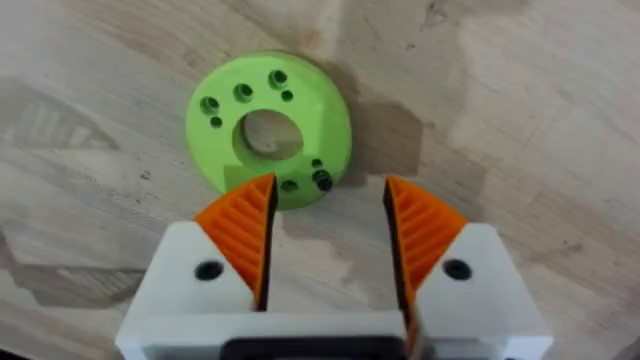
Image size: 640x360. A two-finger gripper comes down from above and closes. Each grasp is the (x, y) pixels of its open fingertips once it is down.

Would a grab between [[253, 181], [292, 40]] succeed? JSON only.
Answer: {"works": true}

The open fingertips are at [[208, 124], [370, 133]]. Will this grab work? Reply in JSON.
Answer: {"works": false, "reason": "finger_hits_object"}

